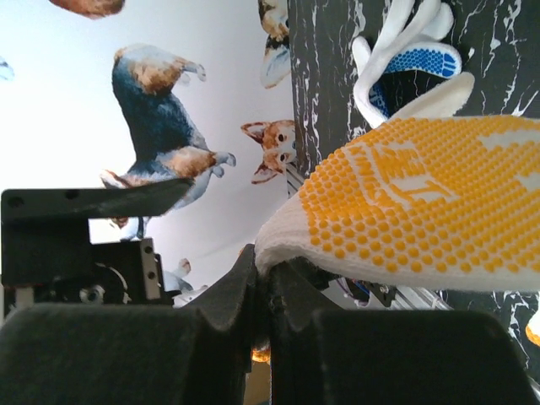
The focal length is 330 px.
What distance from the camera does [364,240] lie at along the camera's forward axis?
0.350 feet

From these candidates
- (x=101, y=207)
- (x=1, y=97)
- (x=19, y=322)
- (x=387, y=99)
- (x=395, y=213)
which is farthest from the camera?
(x=1, y=97)

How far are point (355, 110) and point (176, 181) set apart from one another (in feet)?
1.078

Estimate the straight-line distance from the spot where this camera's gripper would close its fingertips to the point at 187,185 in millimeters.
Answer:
81

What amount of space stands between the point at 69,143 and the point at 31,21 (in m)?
0.200

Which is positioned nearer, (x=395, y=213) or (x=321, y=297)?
(x=321, y=297)

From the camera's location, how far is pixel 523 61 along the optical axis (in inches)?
9.17

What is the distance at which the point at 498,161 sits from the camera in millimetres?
122

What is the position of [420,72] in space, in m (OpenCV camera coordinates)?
(0.149, -0.133, 0.326)

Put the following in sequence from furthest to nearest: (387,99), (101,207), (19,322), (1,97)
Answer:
(1,97) > (387,99) > (101,207) > (19,322)

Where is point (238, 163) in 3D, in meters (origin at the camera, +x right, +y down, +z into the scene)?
(-0.073, -0.097, 0.752)

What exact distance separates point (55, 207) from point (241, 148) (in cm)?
55.1

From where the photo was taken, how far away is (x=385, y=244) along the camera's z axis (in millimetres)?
105

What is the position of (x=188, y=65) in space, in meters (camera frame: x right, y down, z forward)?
(-0.157, -0.270, 0.631)

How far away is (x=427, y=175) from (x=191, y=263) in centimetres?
75.7

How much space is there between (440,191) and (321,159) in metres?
0.493

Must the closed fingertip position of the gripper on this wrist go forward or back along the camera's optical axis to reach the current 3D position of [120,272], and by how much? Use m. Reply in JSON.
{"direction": "forward", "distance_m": 0.100}

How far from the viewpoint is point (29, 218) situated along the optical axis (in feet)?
0.672

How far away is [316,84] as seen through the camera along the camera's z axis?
1.795 feet

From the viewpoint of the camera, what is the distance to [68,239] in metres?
0.224

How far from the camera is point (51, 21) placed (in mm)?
533

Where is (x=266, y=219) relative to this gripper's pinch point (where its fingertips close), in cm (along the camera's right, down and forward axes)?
(-0.9, 1.5, 69.1)

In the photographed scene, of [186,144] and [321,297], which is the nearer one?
[321,297]

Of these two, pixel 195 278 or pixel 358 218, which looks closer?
pixel 358 218

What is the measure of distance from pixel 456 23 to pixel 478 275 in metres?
0.265

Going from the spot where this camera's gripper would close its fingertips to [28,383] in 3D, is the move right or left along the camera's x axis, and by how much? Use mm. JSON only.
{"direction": "left", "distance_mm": 19}

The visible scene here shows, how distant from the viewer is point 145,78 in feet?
2.019
